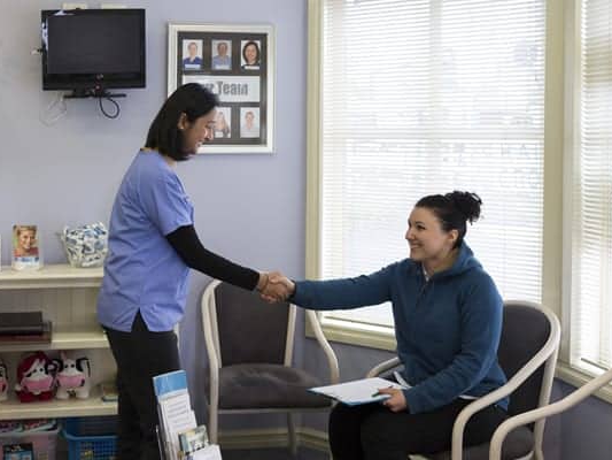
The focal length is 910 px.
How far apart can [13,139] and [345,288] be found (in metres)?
1.65

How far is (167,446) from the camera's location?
2.17 m

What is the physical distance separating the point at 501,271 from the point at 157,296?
4.74ft

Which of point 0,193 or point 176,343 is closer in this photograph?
point 176,343

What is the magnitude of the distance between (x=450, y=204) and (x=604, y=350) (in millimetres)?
829

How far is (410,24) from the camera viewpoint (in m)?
3.73

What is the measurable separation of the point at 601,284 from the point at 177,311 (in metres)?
1.49

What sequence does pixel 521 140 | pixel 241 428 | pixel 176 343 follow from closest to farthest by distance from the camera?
pixel 176 343 → pixel 521 140 → pixel 241 428

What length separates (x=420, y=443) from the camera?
9.05ft

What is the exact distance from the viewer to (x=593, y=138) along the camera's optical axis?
10.6 feet

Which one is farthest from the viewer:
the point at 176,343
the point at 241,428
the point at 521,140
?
the point at 241,428

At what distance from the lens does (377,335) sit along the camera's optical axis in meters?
3.87

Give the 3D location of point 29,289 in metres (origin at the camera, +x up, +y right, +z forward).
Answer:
(-0.25, -1.17, 3.84)

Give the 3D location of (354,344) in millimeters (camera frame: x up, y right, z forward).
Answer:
(-494, 208, 3949)

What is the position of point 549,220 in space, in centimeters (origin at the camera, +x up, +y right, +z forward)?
(4, 90, 339)

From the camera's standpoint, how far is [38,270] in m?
3.70

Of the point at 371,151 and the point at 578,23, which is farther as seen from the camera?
the point at 371,151

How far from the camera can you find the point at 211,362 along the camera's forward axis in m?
3.49

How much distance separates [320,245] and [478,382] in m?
1.35

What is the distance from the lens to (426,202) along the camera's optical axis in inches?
115

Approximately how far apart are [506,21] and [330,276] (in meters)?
1.31

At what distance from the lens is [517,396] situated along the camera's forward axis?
3092 millimetres
